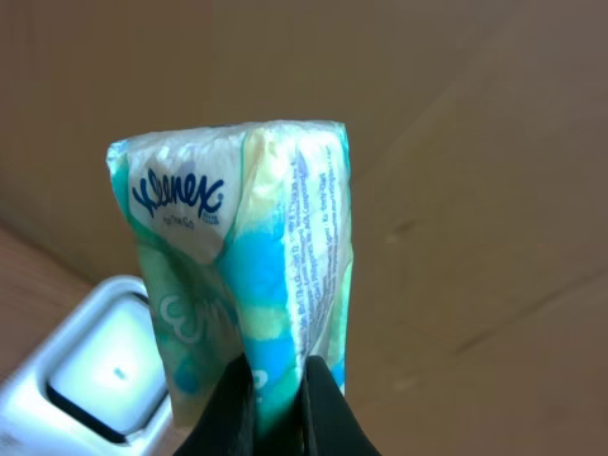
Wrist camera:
I want to know how far the surface at (314, 340) is from the camera. Give it in meters.
~0.090 meters.

is the surface at (152, 408) nearer to camera compared to the surface at (376, 20)
(Y/N)
N.

How much further from the lens than the surface at (105, 24) is the surface at (400, 411) (meters)?
~0.130 meters.

Report the point-to-point distance between the surface at (314, 340) and the surface at (152, 408). Give it in meters.
~0.207 meters.

please estimate depth for the surface at (426, 115)
Give it in meters.
~0.222 meters.

what depth is the surface at (94, 342) at
Give it in meters.
~0.251 meters.

